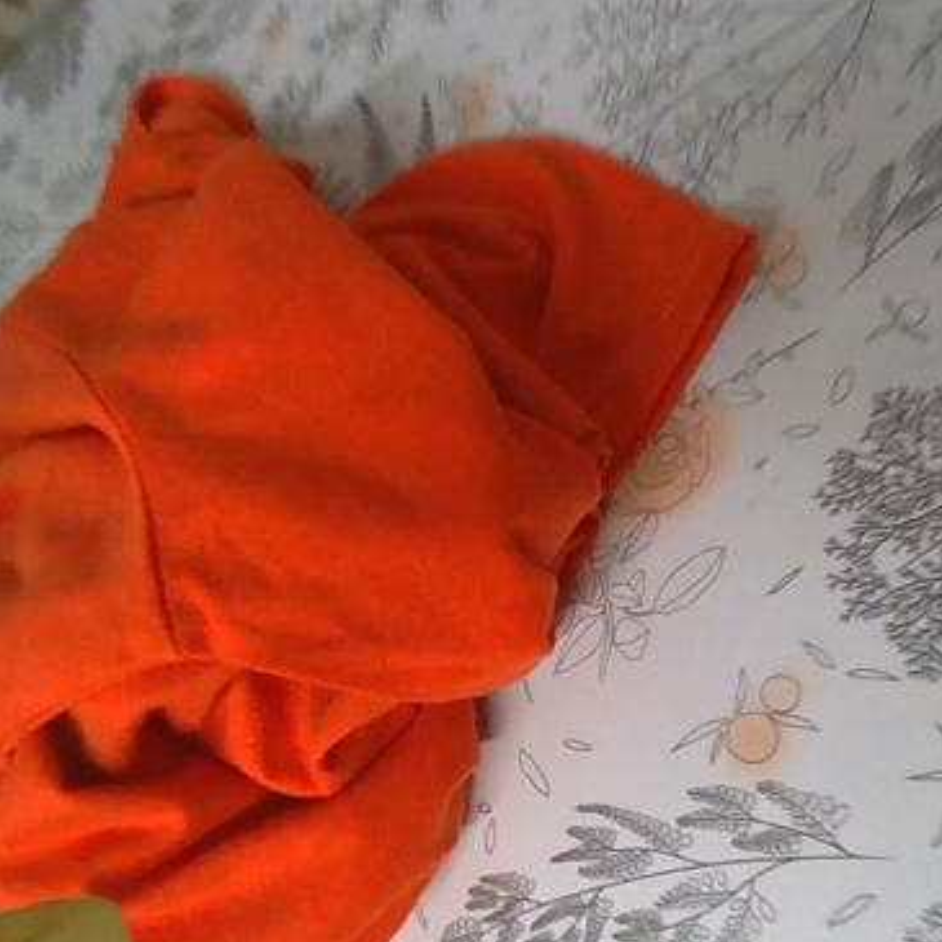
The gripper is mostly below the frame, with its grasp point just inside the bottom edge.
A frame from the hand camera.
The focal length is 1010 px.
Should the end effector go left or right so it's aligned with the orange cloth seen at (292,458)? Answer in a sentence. With respect to the fingers, the orange cloth seen at (292,458) is located on the left.
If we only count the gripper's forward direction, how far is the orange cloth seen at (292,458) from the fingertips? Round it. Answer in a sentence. Along the gripper's pointing direction, the orange cloth seen at (292,458) lies ahead of the fingertips by 0.12 metres.
